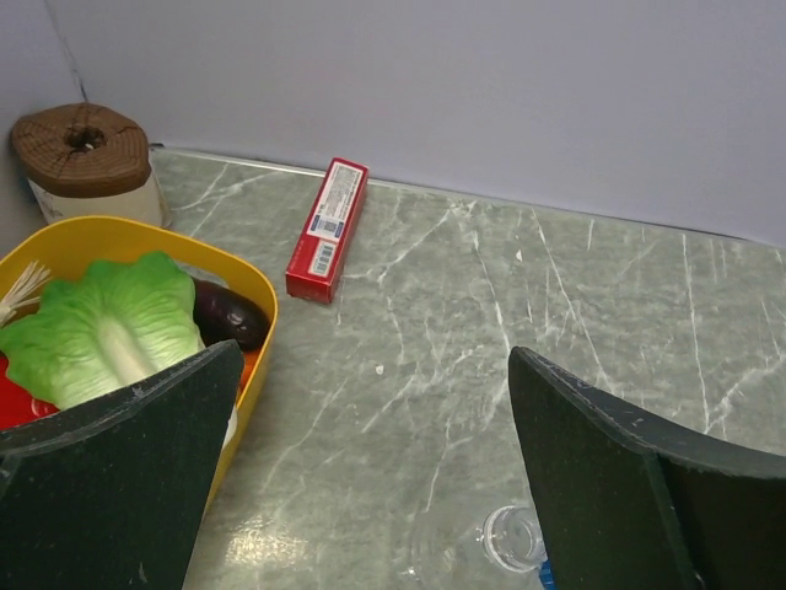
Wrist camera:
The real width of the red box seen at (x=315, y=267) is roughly 5.1 centimeters.
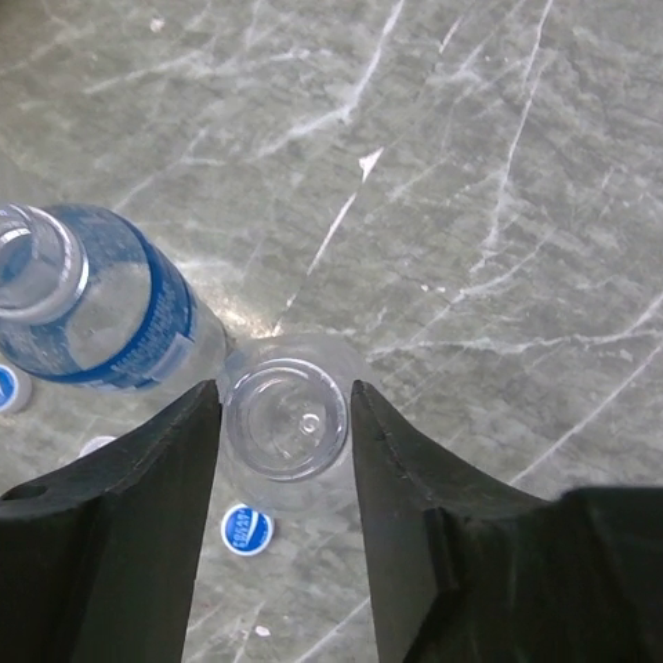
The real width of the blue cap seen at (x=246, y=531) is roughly 2.8 centimeters.
